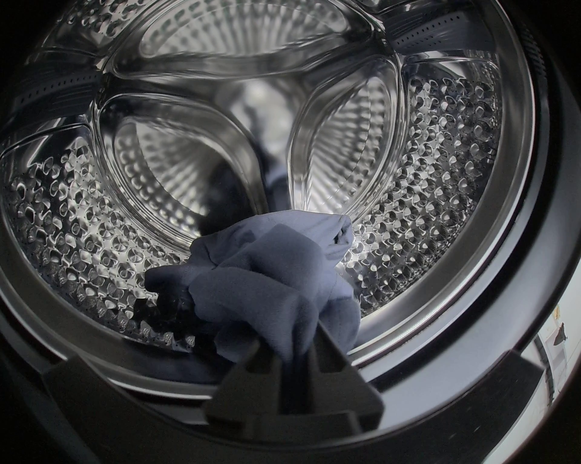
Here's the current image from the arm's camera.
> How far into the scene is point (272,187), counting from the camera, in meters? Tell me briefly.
In camera coordinates, point (272,187) has a depth of 0.213 m.
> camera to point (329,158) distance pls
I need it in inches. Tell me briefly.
Point (329,158) has a depth from the camera of 8.1 in.
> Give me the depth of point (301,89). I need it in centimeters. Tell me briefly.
The camera is separated from point (301,89) by 14.6 cm.
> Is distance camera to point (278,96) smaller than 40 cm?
yes
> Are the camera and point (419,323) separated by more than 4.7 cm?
yes
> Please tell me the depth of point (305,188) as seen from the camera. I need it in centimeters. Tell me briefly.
The range from the camera to point (305,188) is 22.0 cm.
